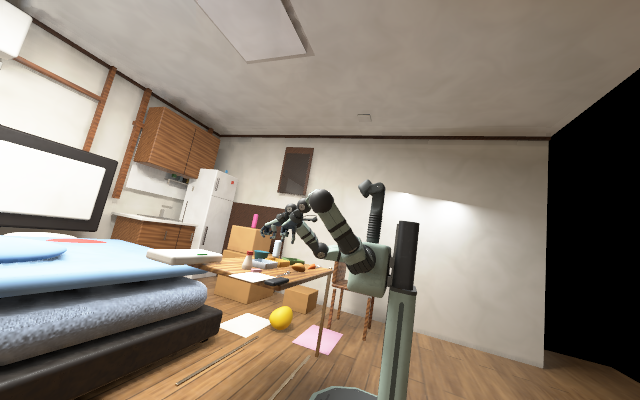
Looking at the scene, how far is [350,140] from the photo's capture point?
12.671ft

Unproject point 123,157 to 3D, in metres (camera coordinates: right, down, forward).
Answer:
(-2.776, -0.600, 3.290)

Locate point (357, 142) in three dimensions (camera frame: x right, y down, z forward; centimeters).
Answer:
(61.4, -94.2, 381.3)

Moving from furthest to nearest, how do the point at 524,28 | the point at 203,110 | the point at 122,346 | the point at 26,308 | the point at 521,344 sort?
the point at 203,110 → the point at 521,344 → the point at 524,28 → the point at 122,346 → the point at 26,308

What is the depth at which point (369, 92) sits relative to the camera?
2660 mm

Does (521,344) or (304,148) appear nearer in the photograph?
(521,344)

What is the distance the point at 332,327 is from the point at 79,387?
83.56 inches

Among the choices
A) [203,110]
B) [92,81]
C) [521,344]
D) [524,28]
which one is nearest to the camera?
[524,28]

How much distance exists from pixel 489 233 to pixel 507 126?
4.393ft

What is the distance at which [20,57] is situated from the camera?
230.9 cm

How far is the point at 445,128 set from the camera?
123.42 inches

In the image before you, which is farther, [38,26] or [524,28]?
[38,26]

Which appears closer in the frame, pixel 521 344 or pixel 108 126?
pixel 521 344

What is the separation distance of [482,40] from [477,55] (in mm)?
152

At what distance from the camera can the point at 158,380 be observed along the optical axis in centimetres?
140.1

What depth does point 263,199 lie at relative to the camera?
13.786 feet

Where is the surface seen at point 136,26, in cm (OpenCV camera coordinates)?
(-179.0, -169.2, 227.2)

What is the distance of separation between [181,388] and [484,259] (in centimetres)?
329.6

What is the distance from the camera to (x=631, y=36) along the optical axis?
1.60 metres

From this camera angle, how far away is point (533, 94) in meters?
2.27

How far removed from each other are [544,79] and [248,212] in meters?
4.08

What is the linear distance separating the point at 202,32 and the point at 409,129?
270.0 centimetres

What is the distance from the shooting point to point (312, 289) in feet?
10.82
